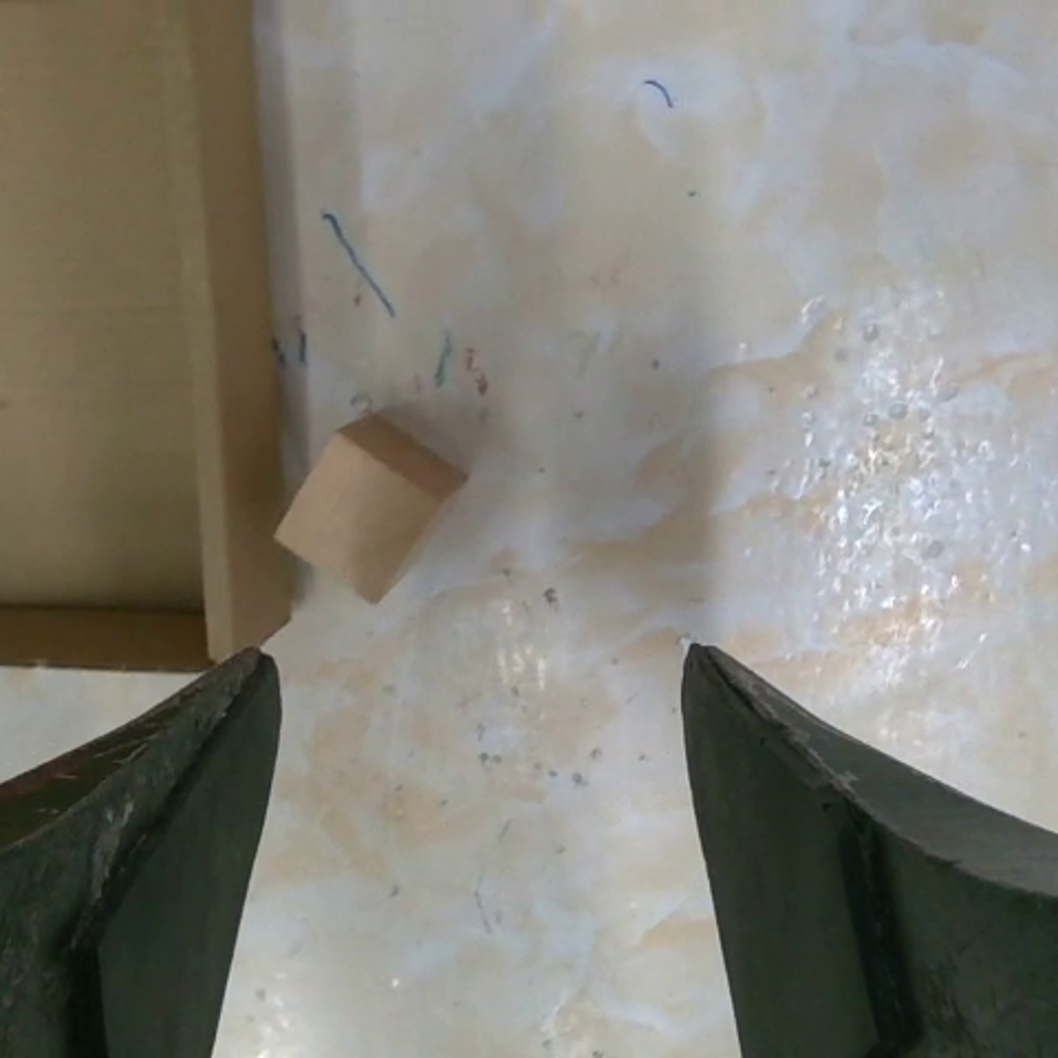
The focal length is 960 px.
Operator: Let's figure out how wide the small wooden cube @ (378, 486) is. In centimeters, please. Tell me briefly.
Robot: The breadth of the small wooden cube @ (378, 486) is about 2.4 centimetres.
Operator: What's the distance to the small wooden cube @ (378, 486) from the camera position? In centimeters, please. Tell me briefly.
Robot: In camera coordinates, the small wooden cube @ (378, 486) has a depth of 17.5 centimetres.
